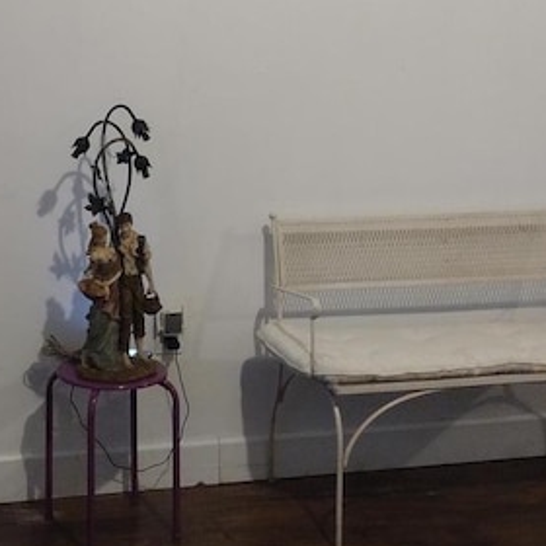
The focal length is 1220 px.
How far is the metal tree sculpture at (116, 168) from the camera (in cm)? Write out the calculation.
Edges: (115, 103), (115, 231)
Real size ≈ 34.9 cm
Size in pixels = 231 − 103 = 128 px
Depth = focal length × real size ÷ size in pixels = 1220 × 34.9 ÷ 128 = 332.6 cm
